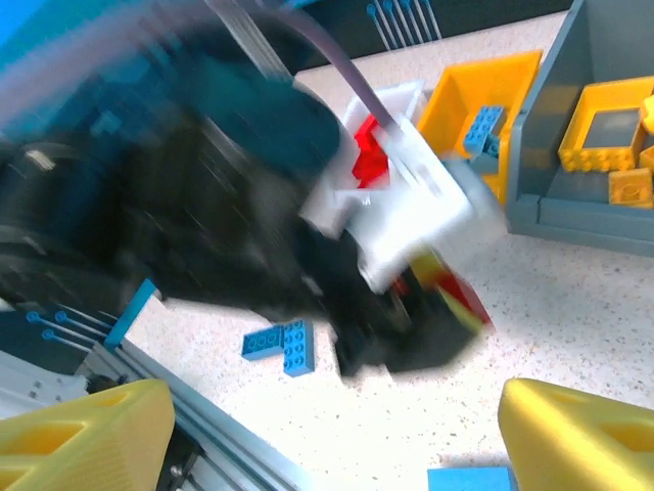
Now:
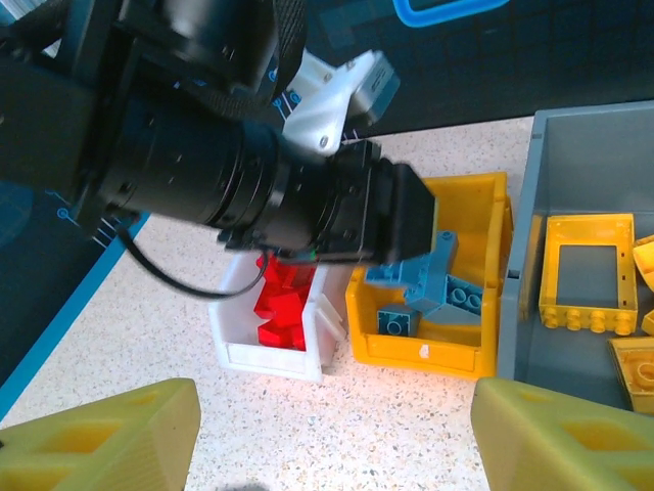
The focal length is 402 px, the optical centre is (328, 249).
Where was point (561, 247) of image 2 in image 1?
[596, 112]
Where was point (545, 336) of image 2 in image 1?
[564, 177]
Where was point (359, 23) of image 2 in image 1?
out of view
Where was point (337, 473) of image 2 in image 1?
hidden
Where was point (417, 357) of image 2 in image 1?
hidden
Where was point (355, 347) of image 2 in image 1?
hidden
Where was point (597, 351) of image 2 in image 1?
[601, 184]
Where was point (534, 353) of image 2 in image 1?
[553, 188]
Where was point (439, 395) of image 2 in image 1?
hidden
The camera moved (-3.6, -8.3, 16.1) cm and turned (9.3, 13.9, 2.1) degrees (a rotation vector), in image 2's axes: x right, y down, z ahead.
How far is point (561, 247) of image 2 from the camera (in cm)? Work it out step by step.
In image 1: (596, 112)
Lens distortion: small
Without the rotation = (596, 112) rotated by (-9.3, -13.9, -2.1) degrees = (462, 186)
Disparity in x = 462 − 561 = -99 px
Pixels from centre = 462 − 328 = 134 px
Depth = (focal length × move right − pixels from centre × move ahead) ÷ disparity = (402 × (-3.6) − 134 × 16.1) ÷ (-99) = (-1447.2 − 2157.4) ÷ (-99) = -3604.6 ÷ (-99) = 36.4 cm
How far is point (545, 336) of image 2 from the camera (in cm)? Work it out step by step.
In image 1: (564, 177)
Lens distortion: small
Without the rotation = (564, 177) rotated by (-9.3, -13.9, -2.1) degrees = (443, 241)
Disparity in x = 443 − 545 = -102 px
Pixels from centre = 443 − 328 = 115 px
Depth = (focal length × move right − pixels from centre × move ahead) ÷ disparity = (402 × (-3.6) − 115 × 16.1) ÷ (-102) = (-1447.2 − 1851.5) ÷ (-102) = -3298.7 ÷ (-102) = 32.3 cm
